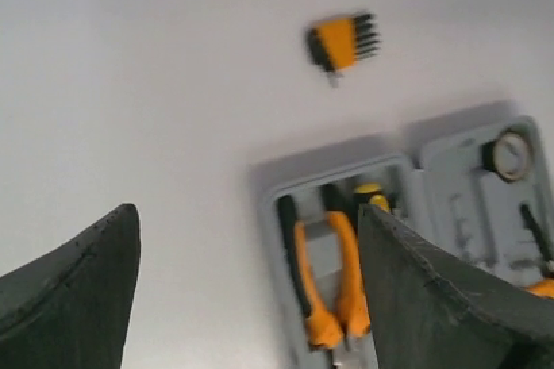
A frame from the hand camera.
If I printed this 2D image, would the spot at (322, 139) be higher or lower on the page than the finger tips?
higher
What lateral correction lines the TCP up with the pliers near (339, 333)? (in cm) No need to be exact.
6 cm to the right
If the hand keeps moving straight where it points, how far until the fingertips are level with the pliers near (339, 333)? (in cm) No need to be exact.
around 5 cm
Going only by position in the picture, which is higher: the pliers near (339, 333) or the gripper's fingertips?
the gripper's fingertips
